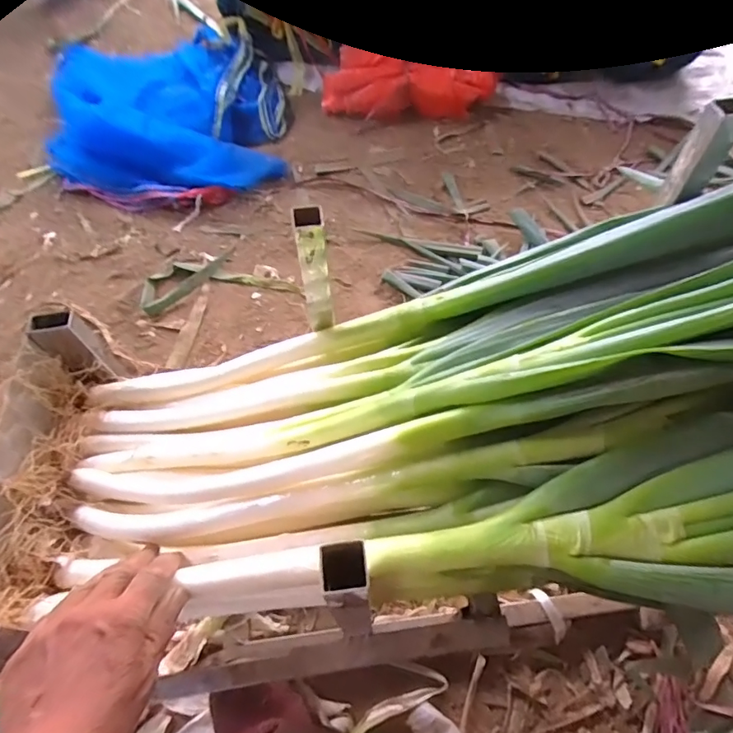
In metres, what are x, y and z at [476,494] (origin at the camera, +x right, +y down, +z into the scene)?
(0.082, 0.096, 0.371)

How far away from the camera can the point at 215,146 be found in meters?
1.020

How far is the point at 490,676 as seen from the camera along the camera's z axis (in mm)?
570

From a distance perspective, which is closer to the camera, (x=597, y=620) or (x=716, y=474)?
(x=716, y=474)

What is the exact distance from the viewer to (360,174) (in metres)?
1.034

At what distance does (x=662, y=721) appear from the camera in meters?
0.535

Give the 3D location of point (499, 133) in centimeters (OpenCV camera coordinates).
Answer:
(29.6, -51.8, 110.1)

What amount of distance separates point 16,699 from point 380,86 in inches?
46.07

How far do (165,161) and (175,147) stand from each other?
37 millimetres

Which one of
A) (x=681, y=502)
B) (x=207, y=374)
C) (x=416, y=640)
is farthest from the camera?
(x=207, y=374)

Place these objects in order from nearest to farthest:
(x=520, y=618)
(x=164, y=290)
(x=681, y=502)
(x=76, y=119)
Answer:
(x=681, y=502), (x=520, y=618), (x=164, y=290), (x=76, y=119)

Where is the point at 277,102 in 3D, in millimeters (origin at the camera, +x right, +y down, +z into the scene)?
(-200, -597, 1120)

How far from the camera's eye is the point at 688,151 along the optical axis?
424mm

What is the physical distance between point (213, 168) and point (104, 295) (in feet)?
1.122

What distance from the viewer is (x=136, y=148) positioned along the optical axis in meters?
1.012

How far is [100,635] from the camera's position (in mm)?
282

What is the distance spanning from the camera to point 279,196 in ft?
3.267

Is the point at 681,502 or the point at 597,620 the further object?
the point at 597,620

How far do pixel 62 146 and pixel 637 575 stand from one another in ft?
4.057

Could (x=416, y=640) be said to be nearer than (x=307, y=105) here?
Yes

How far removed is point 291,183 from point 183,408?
680mm

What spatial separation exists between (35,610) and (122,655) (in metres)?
0.115

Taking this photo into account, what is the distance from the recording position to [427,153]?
3.508 feet
